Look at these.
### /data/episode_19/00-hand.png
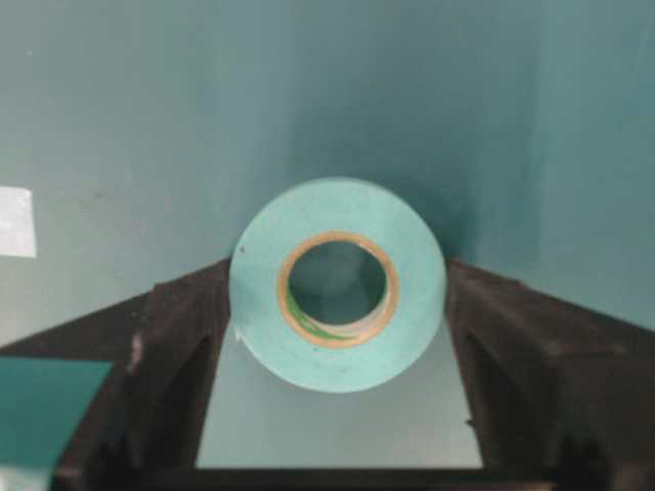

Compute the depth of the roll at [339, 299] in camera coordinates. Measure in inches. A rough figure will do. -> 7 in
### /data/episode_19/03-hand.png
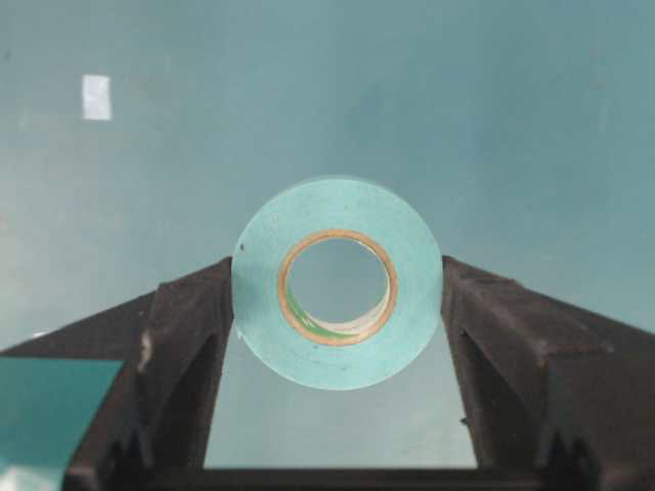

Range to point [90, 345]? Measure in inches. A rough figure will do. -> 4 in
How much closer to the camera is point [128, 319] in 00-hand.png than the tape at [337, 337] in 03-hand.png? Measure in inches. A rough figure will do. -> 2 in
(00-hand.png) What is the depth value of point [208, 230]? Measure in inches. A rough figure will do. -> 7 in
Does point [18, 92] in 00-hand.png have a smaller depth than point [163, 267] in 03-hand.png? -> yes
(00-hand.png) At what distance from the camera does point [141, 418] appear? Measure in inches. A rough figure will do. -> 4 in
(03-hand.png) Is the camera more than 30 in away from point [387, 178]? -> no
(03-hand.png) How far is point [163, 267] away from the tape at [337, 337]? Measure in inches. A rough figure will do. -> 6 in
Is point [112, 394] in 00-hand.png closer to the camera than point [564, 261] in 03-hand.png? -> yes
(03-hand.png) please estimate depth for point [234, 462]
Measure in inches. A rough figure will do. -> 13 in
